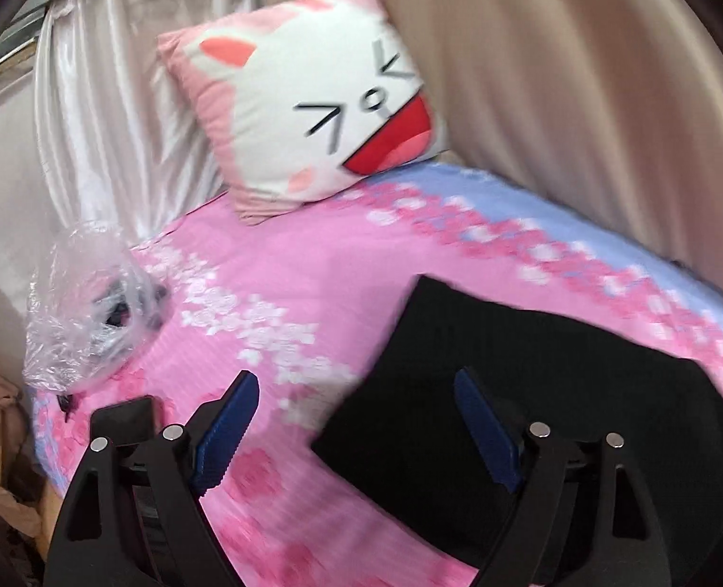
Which of the spot at column 294, row 152 or the spot at column 303, row 469 is the shorter distance from the camera?

the spot at column 303, row 469

Which of the spot at column 313, row 107 or the spot at column 412, row 380 is the shorter distance from the camera?

the spot at column 412, row 380

Which of the spot at column 466, row 254 or the spot at column 342, row 477 is the shorter distance from the camera?

the spot at column 342, row 477

